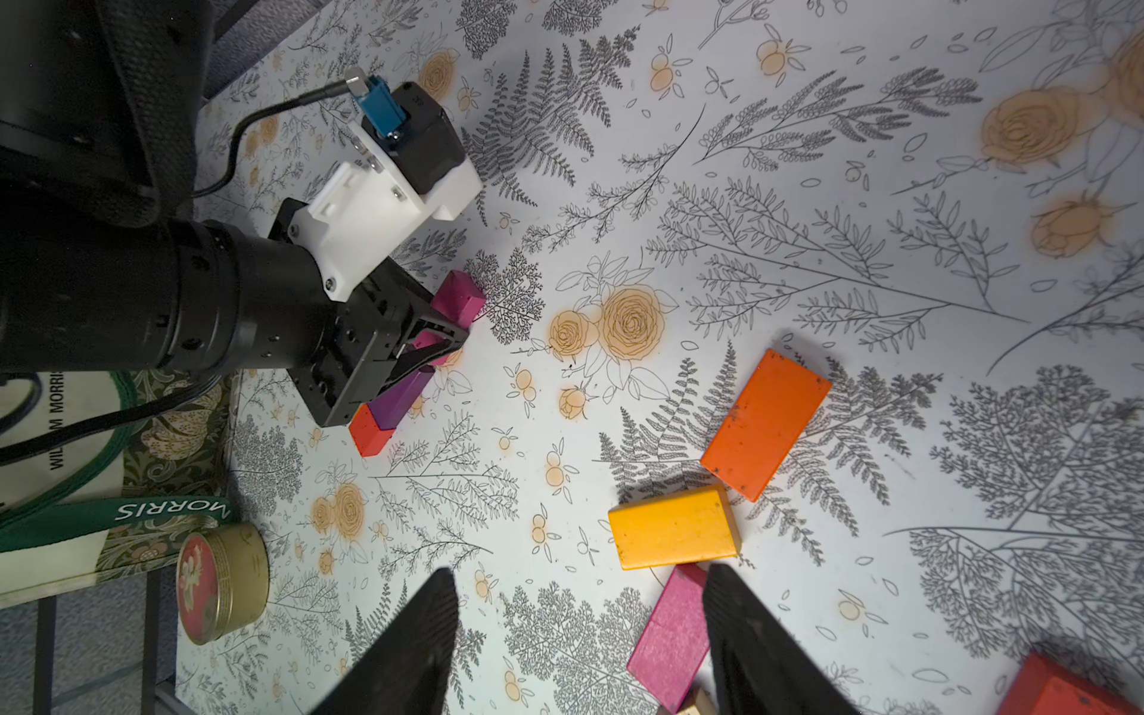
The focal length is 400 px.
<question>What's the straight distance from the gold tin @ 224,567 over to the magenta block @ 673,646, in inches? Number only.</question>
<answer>16.6</answer>
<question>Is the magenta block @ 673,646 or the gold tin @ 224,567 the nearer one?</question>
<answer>magenta block</answer>
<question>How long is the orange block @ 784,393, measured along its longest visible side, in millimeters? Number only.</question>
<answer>59</answer>
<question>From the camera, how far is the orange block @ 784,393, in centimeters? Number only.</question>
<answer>17.8</answer>
